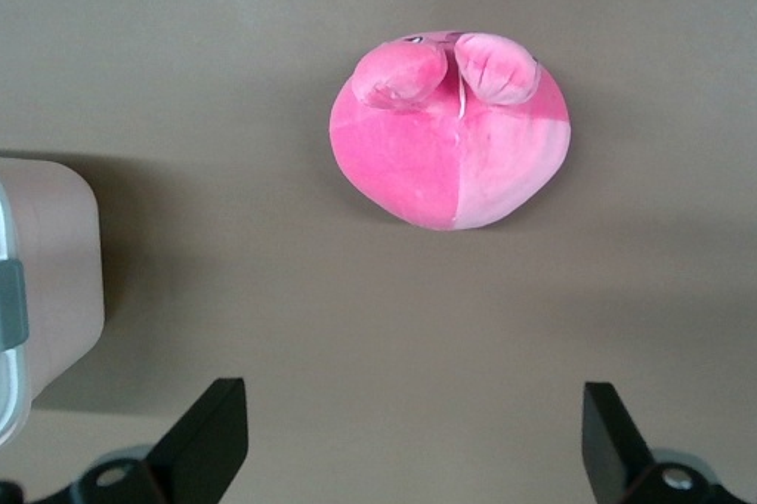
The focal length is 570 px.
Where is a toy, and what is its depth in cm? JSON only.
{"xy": [448, 150], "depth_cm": 37.5}
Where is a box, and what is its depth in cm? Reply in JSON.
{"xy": [49, 275], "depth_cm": 45.6}
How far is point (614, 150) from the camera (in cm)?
51.7
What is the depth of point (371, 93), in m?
0.333
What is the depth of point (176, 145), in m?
0.531
